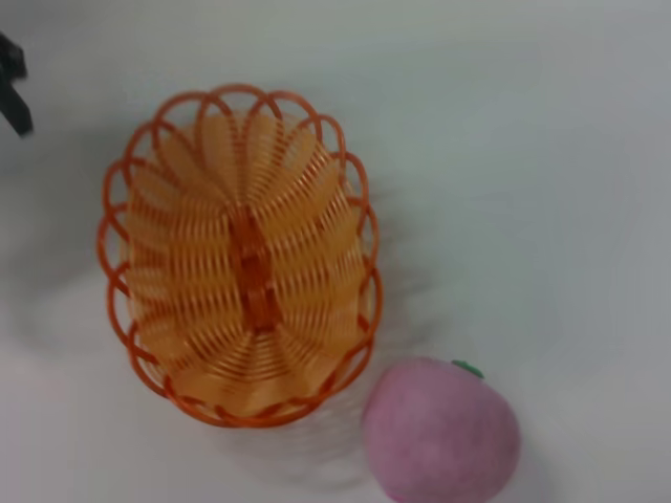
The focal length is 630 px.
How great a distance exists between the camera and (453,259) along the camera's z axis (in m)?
0.329

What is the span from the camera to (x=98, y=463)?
282 millimetres

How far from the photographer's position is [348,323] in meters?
0.284

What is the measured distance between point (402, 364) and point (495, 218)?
11.3 cm

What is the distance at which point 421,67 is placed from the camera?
39.2 centimetres

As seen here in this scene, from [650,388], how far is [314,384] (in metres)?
0.157

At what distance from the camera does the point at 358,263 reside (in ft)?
0.962

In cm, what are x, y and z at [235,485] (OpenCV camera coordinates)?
(-4.6, 10.1, 27.8)

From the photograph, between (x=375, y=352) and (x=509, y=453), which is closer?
(x=509, y=453)

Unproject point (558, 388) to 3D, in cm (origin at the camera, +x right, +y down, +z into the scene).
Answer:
(10.0, 6.3, 29.7)

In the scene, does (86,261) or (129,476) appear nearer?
(129,476)

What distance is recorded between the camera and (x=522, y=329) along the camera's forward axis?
310 mm

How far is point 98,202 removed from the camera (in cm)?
34.9

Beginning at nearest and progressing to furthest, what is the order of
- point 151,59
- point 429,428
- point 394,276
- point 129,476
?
point 429,428 → point 129,476 → point 394,276 → point 151,59

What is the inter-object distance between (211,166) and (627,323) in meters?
0.225

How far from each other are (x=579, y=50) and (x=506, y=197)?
0.397 ft

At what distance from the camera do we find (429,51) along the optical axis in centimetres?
39.8

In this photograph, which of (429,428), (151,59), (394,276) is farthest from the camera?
(151,59)

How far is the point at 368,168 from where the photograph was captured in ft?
1.169

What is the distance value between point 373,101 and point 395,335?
0.490ft

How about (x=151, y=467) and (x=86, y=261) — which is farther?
(x=86, y=261)

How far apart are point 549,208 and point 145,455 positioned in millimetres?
237

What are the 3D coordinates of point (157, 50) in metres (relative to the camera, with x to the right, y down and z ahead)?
(-0.117, -0.128, 0.404)
